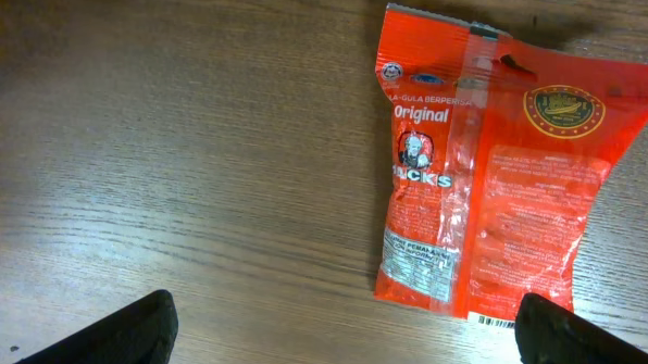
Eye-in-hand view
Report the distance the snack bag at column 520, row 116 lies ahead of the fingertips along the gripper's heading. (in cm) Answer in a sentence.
The approach depth from the fingertips to the snack bag at column 520, row 116 is about 6.6 cm.
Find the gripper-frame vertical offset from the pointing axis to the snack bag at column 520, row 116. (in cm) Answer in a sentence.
The TCP, moving up or down in gripper coordinates to center on the snack bag at column 520, row 116, needs to go 3.6 cm up.
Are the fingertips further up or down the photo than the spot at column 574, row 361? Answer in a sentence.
The fingertips are further up in the photo.
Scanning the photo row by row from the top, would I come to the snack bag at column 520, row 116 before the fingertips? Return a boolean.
True.
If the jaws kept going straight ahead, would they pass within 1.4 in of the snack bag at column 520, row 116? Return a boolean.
false
